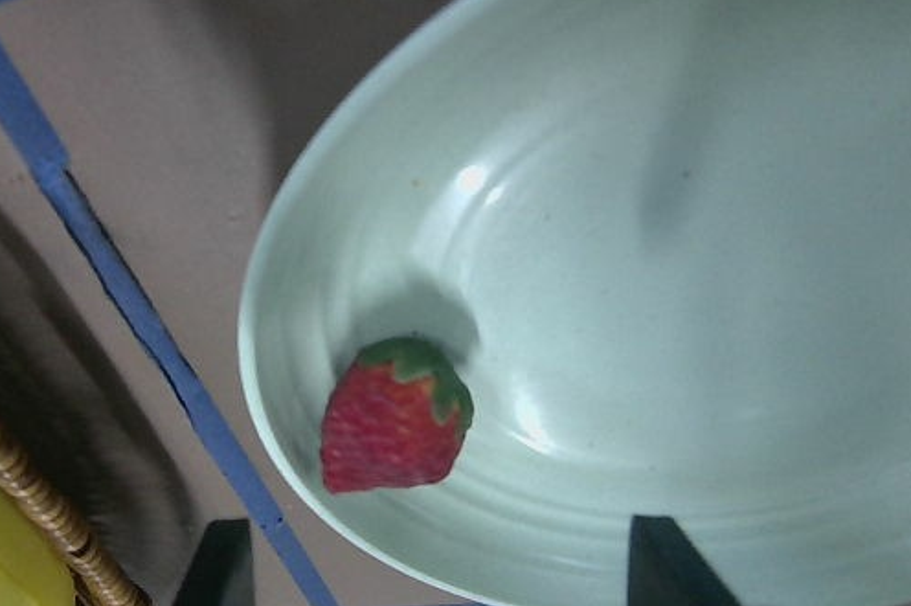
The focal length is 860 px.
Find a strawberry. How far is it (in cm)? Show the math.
Position in the image: (395, 423)
Endpoints: (324, 419), (470, 405)
Apparent size = √((470 − 324)² + (419 − 405)²) = 147 px
Real size ≈ 3.2 cm
Depth = focal length × real size ÷ apparent size = 860 × 3.2 ÷ 147 = 18.7 cm
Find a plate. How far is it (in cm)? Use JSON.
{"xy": [649, 177], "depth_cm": 15.1}
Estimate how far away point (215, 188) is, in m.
0.166
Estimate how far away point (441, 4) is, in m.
0.136
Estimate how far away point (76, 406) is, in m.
0.221
